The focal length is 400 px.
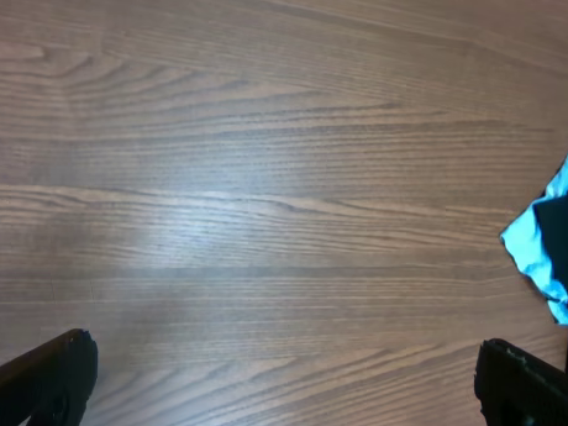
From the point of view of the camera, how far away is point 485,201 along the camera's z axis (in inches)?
20.10

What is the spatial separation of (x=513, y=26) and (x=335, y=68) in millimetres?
301

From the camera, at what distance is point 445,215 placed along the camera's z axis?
0.486 meters

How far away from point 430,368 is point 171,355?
0.293 meters

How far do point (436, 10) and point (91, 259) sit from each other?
1.632 ft

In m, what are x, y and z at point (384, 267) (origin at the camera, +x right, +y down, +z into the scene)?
(0.113, 0.061, 0.451)

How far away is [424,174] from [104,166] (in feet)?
1.152

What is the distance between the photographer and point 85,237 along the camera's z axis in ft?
1.154

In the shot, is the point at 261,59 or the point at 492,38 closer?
the point at 261,59

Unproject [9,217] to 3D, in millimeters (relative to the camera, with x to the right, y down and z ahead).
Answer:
(-228, 4, 333)

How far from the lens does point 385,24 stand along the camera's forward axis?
1.571 ft

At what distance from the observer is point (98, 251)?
0.354 meters

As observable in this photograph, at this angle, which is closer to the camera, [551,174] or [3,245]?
[3,245]

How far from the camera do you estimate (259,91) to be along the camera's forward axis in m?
0.417

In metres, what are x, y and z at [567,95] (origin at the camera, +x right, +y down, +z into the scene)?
(0.418, -0.173, 0.580)

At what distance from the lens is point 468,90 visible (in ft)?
1.692

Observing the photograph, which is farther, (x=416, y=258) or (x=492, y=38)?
(x=492, y=38)

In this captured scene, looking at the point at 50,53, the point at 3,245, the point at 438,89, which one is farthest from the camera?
the point at 438,89

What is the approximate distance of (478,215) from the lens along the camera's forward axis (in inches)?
19.83

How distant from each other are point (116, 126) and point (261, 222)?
162 mm

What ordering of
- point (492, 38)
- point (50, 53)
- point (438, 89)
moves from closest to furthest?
point (50, 53)
point (438, 89)
point (492, 38)

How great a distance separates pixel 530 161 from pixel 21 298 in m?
0.611

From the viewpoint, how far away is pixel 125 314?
35.8 cm
